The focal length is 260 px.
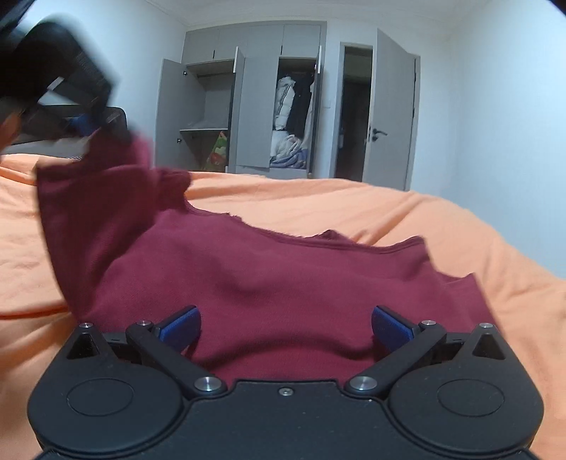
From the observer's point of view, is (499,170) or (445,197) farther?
(445,197)

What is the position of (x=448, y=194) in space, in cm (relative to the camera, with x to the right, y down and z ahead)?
(163.8, -48.6, 230.1)

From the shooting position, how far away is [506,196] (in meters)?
1.322

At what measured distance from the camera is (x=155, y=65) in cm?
213.6

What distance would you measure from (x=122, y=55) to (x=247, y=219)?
2.617 meters

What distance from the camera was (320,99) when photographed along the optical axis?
2.498 m

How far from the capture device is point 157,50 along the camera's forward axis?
2.080 meters

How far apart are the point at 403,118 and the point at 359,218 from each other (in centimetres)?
236.9

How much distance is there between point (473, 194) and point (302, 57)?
218.3cm

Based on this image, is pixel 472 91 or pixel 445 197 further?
pixel 445 197

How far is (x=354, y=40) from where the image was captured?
7.195ft

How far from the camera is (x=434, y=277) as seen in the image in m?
0.236

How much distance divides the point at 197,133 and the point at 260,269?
3.525 m

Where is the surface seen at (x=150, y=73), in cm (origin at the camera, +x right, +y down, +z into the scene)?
(-144.4, -180.7, 212.5)

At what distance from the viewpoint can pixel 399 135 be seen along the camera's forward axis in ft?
7.508

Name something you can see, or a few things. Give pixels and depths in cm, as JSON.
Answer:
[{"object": "shirt", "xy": [269, 280], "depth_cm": 19.5}]

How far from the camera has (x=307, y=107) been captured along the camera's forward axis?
263.4 cm

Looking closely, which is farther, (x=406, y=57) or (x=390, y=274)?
(x=406, y=57)
